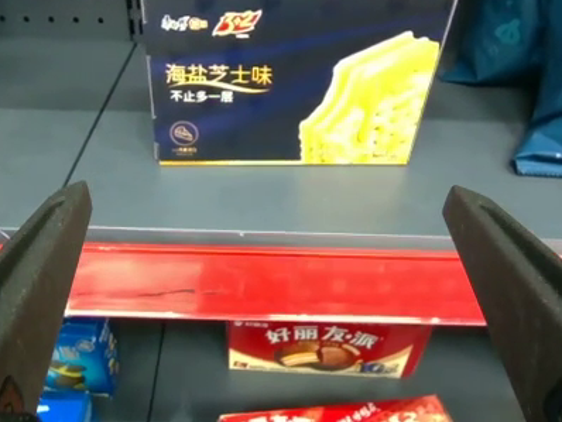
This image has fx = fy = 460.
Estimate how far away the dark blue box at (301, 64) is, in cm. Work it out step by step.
True size ≈ 15.7 cm
Edges: (147, 66), (437, 64)
Size in the image = √((437 - 147)² + (66 - 64)²) = 290 px
Depth = focal length × true size / size in the image = 460 × 15.7 / 290 = 24.9 cm
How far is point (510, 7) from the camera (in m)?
0.348
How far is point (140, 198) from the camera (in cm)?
26.0
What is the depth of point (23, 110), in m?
0.340
